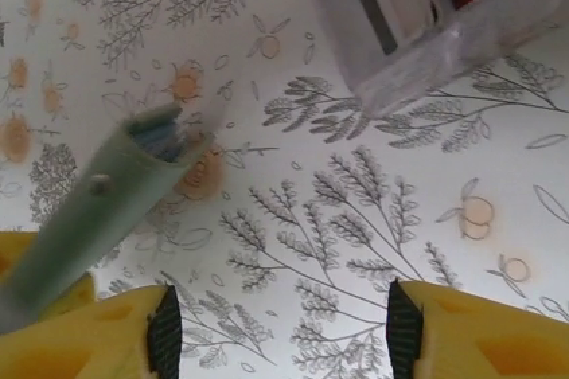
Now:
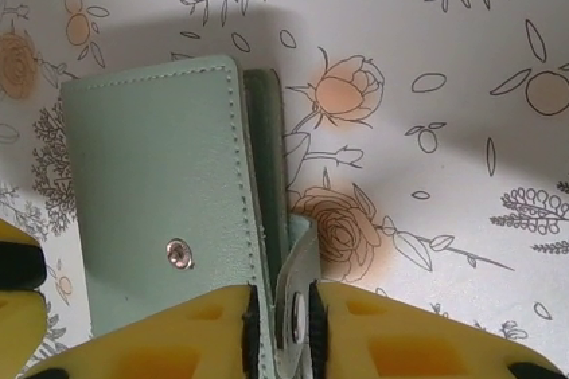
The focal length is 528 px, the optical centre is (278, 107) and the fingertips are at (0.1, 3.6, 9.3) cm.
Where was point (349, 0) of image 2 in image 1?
[180, 34]
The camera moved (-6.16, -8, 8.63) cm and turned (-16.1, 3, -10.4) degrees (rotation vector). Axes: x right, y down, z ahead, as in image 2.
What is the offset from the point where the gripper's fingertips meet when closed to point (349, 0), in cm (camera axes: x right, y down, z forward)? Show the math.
Same point in image 1: (180, 34)
Lens distortion: small
Without the rotation = (180, 34) rotated by (16.1, -3, 10.4) degrees = (172, -150)
Disparity in x = 172 - 349 = -177 px
Pixels from centre = 172 - 278 = -106 px
Depth = (focal length × move right - pixels from centre × move ahead) / disparity = (528 × (-6.16) - (-106) × 8.63) / (-177) = (-3252.48 - (-914.78)) / (-177) = -2337.7 / (-177) = 13.2 cm
Right of the camera = (x - centre x) × depth / focal length = (349 - 278) × 13.2 / 528 = 1.8 cm
Down from the camera = (y - centre y) × depth / focal length = (0 - 107) × 13.2 / 528 = -2.7 cm
Offset = (right, down, depth) - fingertips = (1.8, -2.7, 13.2) - (0.1, 3.6, 9.3) = (1.7, -6.3, 3.9) cm
Would the fingertips close on that exact spot? no
